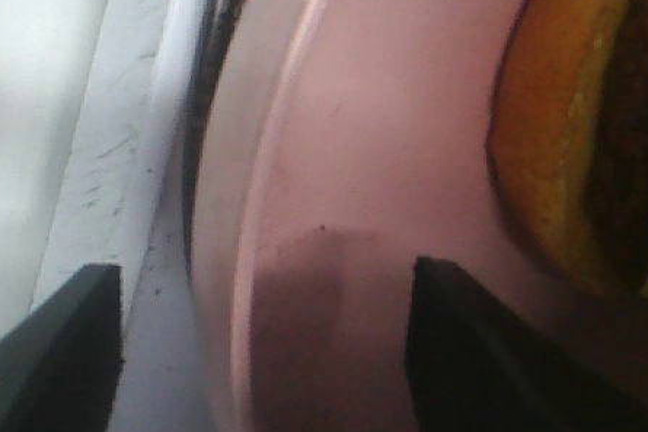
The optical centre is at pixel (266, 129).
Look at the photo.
Operator: Output the position of the burger relative to the camera: x, y, z in metres, axes x forward, y right, z down.
Robot: 0.154, 0.072, 0.002
